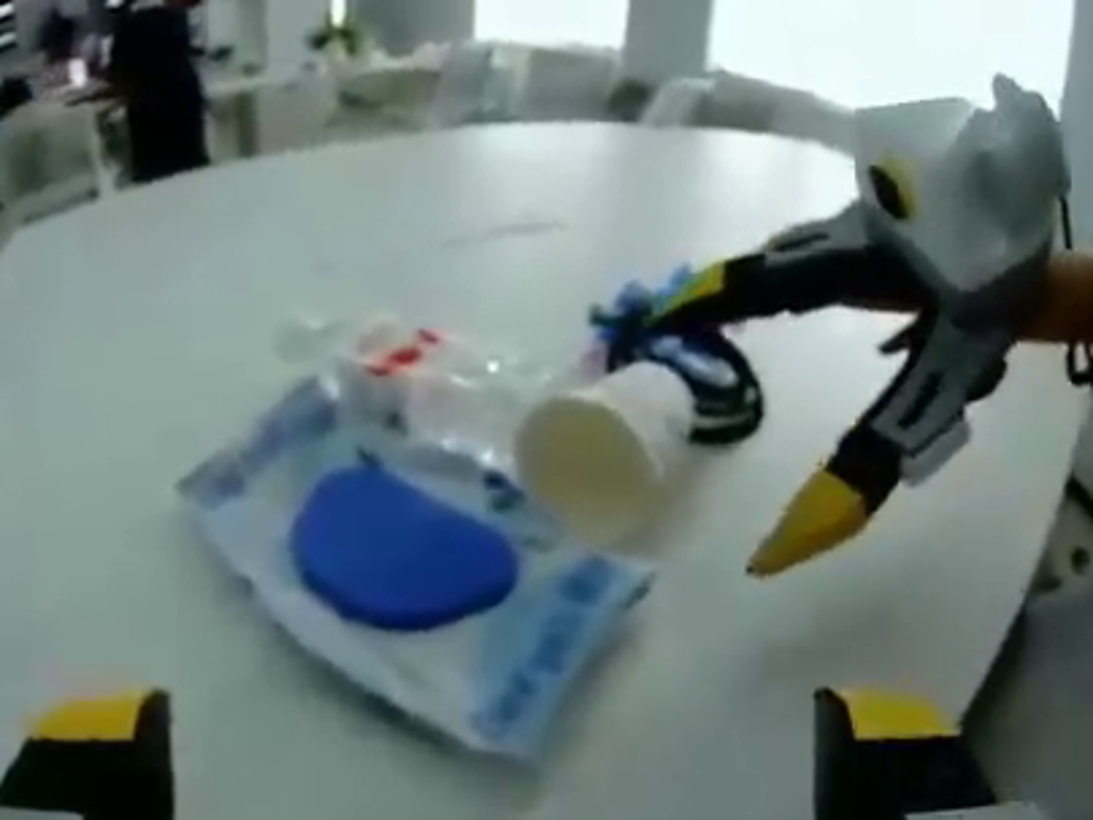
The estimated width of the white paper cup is 6 cm.
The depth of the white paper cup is 24 cm.
